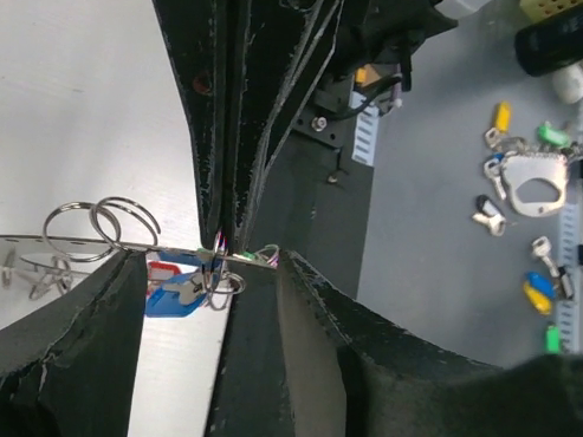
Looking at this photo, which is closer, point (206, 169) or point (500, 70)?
point (206, 169)

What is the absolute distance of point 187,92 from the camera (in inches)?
5.04

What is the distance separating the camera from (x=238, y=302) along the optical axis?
438mm

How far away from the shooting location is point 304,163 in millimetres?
496

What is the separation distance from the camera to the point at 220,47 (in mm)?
121

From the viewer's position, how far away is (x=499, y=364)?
0.630 m

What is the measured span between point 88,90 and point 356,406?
374mm

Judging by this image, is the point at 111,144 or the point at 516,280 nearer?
the point at 111,144

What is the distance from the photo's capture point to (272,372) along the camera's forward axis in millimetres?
450

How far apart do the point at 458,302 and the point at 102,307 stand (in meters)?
0.556

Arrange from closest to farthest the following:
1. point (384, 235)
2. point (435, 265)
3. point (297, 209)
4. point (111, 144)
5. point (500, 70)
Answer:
point (111, 144), point (297, 209), point (384, 235), point (435, 265), point (500, 70)

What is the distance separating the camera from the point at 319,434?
91mm

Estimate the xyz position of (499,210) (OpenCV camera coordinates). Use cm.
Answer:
(24.7, -1.0, 66.1)

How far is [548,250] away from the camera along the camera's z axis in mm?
706

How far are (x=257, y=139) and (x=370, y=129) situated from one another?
1.431 ft

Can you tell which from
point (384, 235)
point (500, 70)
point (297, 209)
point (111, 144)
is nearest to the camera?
point (111, 144)

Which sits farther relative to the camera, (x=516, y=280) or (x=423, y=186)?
(x=516, y=280)

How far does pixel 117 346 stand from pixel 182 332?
31.0cm

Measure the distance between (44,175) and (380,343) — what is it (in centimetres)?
33.6

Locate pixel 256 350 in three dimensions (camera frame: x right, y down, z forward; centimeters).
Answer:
(-3.2, 11.2, 44.2)

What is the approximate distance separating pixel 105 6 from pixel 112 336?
0.374 meters

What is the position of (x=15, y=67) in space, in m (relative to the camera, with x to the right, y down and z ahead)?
(-0.203, -0.111, 0.349)

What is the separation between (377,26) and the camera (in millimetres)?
432
